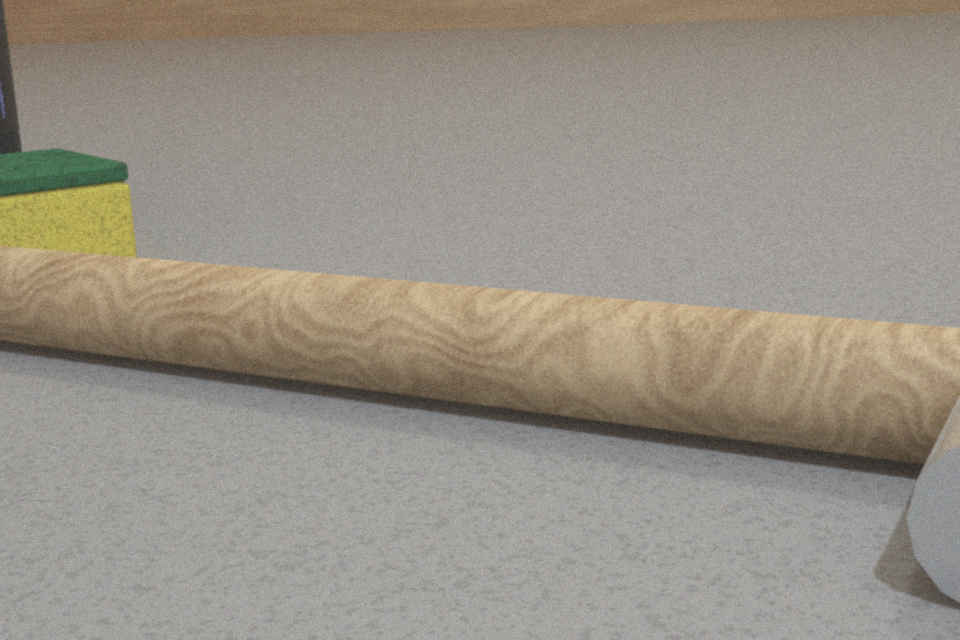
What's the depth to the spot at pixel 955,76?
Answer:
105.4cm
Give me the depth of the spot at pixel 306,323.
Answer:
27.5cm
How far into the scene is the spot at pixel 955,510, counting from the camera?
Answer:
17.4cm
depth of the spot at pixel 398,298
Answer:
26.8cm
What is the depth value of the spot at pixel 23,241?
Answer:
40.0cm
